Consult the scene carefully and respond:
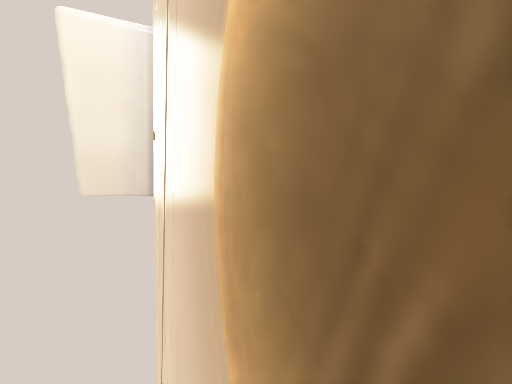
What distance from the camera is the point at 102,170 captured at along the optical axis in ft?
4.21

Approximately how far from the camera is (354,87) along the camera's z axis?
0.09 meters

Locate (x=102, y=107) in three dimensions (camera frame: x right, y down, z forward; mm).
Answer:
(-727, -400, 1168)

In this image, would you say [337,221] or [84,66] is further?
[84,66]

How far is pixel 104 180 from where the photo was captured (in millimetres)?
1309

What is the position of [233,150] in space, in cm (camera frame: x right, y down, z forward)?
(-1.9, -3.6, 21.3)

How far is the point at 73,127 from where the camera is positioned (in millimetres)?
1163

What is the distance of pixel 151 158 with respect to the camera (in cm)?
134.5

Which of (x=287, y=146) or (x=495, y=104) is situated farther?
(x=287, y=146)

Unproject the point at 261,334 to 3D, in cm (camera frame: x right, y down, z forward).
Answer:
(0.4, 9.2, 16.0)

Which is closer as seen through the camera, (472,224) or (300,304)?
(472,224)

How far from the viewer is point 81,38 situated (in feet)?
3.41

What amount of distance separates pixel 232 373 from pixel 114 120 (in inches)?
51.19

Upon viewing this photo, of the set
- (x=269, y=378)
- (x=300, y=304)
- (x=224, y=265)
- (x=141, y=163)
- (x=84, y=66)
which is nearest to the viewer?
(x=300, y=304)

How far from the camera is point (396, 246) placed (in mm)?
71

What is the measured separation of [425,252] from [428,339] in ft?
0.07

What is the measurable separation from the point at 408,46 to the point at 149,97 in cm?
135.2

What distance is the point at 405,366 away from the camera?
2.70 inches

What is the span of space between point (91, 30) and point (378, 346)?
1.41 meters

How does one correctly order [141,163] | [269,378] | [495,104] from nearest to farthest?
[495,104] → [269,378] → [141,163]

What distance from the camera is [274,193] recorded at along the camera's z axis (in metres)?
0.14

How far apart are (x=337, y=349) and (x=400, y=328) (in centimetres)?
3.4

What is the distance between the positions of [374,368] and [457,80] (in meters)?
0.09
